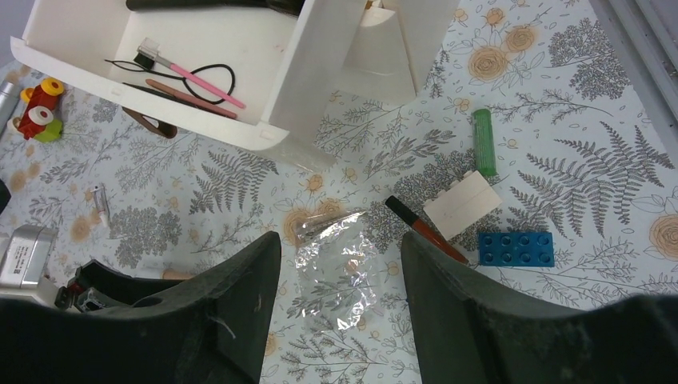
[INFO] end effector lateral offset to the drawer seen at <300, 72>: Left 2.3cm
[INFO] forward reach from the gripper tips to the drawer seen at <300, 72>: 9.9cm
